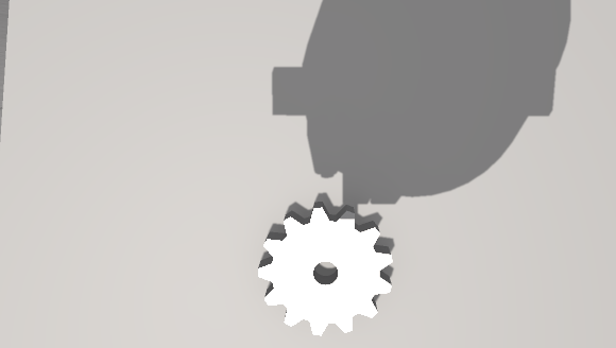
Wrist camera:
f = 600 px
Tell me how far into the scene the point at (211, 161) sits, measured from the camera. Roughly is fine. 223 millimeters
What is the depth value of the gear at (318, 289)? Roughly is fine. 220 millimeters
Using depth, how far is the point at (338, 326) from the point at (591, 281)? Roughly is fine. 100 millimeters
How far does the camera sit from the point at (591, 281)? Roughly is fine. 227 millimeters
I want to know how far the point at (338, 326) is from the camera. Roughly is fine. 223 millimeters
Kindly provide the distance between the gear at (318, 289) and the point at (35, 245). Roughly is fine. 109 millimeters
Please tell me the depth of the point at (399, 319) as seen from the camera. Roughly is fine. 232 millimeters
